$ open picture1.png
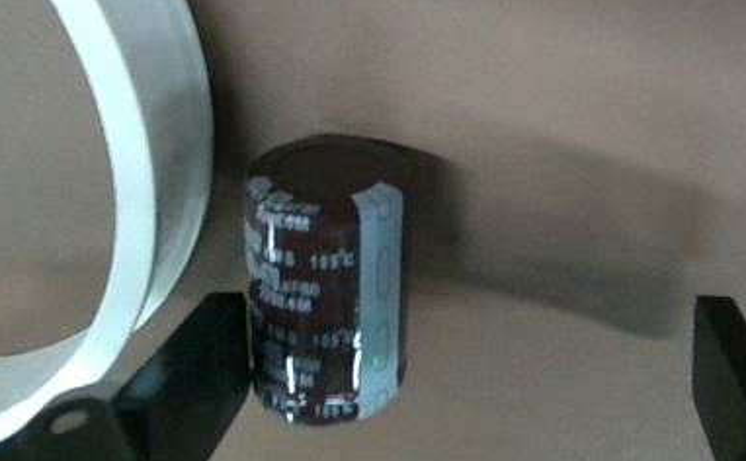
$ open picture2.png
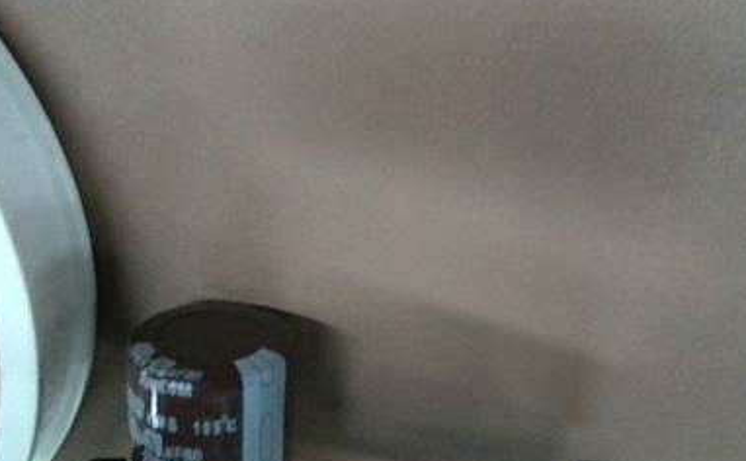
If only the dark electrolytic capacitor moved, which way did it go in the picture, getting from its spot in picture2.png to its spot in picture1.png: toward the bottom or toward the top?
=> Toward the top.
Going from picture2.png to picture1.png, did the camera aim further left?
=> Yes.
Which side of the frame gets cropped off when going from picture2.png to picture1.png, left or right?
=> Right.
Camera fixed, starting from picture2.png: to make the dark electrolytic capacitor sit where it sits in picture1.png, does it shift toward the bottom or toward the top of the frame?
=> Toward the top.
